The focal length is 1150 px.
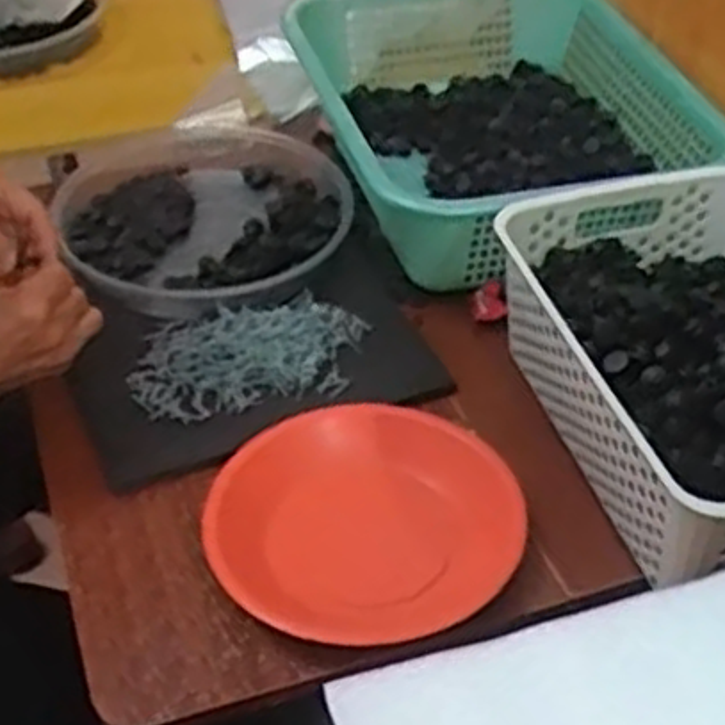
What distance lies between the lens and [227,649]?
26.39 inches

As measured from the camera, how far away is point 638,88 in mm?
1076

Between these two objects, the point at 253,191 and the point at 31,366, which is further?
the point at 253,191

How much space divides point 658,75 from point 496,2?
0.830 feet

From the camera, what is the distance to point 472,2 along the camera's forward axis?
1.23m

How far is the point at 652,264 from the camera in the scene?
876mm

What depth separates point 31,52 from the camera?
125.4 centimetres

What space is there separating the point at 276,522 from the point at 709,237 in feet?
1.30

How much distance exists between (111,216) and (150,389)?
21.5 centimetres

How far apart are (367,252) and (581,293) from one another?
23.1 cm

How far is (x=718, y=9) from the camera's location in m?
1.07

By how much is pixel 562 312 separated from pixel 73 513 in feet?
1.15

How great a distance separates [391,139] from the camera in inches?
43.84

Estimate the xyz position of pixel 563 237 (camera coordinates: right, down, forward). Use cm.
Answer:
(14.9, -9.1, 86.0)

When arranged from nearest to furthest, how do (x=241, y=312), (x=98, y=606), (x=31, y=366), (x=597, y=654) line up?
(x=597, y=654)
(x=98, y=606)
(x=31, y=366)
(x=241, y=312)

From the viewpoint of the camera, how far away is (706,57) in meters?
1.07

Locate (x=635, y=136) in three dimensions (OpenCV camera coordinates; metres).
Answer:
(0.247, -0.203, 1.059)

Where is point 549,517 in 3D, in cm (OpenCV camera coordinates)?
(13.0, 10.8, 78.9)

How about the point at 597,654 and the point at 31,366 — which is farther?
the point at 31,366

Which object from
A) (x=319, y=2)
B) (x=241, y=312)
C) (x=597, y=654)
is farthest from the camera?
(x=319, y=2)

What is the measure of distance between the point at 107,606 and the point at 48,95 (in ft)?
2.30

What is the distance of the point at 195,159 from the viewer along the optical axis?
3.585 ft

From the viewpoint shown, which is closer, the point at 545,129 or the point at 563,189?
the point at 563,189
